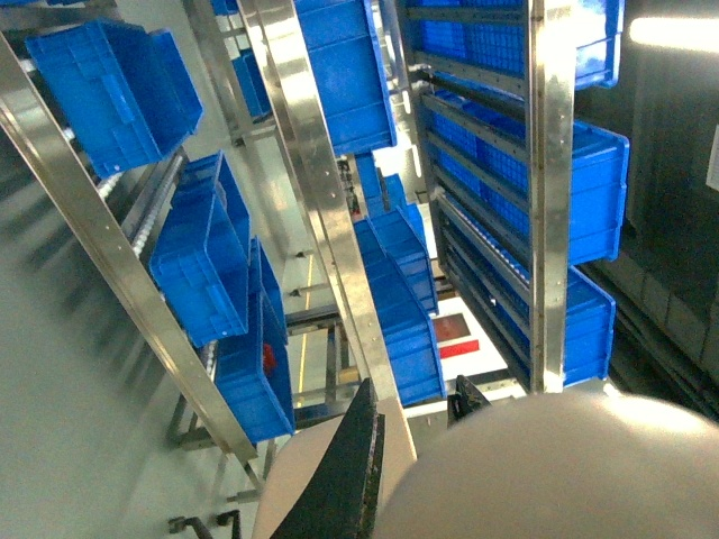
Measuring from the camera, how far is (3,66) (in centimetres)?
88.9

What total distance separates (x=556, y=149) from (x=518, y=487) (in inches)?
43.19

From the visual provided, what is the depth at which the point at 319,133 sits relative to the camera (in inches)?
39.07

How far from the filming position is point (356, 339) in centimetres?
139.8

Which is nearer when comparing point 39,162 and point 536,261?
point 39,162

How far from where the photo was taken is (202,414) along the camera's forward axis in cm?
152.8

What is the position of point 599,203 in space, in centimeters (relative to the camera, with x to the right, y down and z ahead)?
(59.2, -19.7, 116.9)

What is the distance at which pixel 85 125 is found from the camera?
104.4cm

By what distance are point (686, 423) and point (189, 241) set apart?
135.6cm

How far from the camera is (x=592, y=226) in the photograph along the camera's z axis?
3.953 feet

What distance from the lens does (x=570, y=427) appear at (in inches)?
2.67

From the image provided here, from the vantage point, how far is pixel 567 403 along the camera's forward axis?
72 mm

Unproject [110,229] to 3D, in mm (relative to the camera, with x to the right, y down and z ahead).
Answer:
(-643, -124, 1108)

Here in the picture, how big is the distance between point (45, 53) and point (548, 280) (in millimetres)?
1336

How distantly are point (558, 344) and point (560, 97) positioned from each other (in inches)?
31.20

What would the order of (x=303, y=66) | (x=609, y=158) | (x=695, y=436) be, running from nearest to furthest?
(x=695, y=436), (x=303, y=66), (x=609, y=158)

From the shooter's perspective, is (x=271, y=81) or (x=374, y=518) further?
(x=271, y=81)

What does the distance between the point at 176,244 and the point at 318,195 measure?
49.0 centimetres

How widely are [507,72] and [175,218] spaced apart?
1082 millimetres

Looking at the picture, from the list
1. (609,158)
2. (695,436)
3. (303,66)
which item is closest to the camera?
(695,436)

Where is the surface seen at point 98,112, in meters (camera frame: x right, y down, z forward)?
(-0.632, -0.387, 1.038)

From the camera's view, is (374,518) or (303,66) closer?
(374,518)

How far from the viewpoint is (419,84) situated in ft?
6.035
